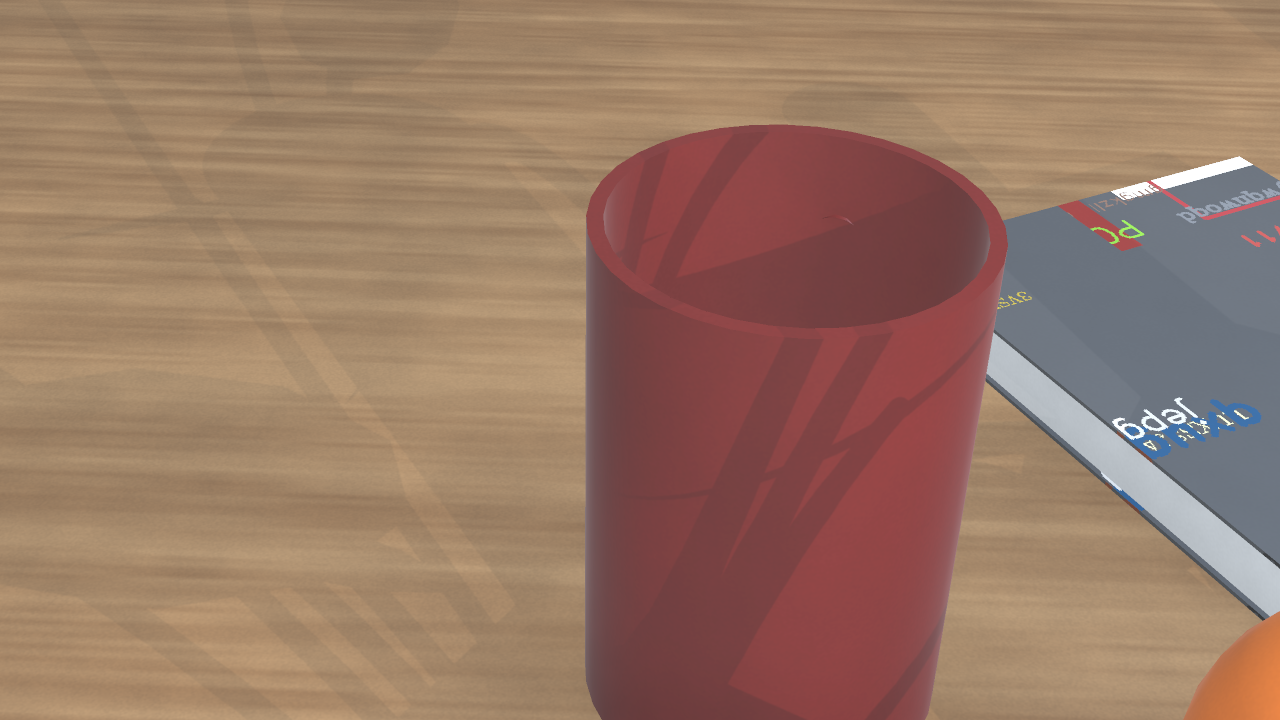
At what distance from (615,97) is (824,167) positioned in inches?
10.18

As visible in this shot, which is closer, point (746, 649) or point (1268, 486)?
point (746, 649)

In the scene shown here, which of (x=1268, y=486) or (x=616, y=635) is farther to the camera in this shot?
(x=1268, y=486)

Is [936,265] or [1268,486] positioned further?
[1268,486]

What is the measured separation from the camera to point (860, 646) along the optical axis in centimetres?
30.9

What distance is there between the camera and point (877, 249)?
331 mm

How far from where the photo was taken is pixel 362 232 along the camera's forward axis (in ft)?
1.641

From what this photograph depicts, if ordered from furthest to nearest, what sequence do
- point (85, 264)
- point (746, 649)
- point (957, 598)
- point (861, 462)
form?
point (85, 264) → point (957, 598) → point (746, 649) → point (861, 462)

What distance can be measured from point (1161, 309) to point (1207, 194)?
0.069 m

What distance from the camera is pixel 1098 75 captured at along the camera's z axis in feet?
1.963

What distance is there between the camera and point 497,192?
0.521 m

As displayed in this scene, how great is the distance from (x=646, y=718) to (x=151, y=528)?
0.436 feet

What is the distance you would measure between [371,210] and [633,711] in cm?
22.7

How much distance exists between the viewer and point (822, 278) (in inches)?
13.42

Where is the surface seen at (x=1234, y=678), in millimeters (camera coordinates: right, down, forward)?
(99, 53, 284)

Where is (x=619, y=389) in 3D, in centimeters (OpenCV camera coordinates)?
(-0.4, 0.5, 29.2)

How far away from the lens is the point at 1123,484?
0.406 metres

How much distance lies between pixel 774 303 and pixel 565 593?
0.082 metres

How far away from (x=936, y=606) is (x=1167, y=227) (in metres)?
0.202

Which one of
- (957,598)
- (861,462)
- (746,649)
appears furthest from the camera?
(957,598)

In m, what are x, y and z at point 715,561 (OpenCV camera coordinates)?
(0.013, 0.035, 0.296)

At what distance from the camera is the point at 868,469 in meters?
0.284

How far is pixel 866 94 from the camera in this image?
22.92 inches
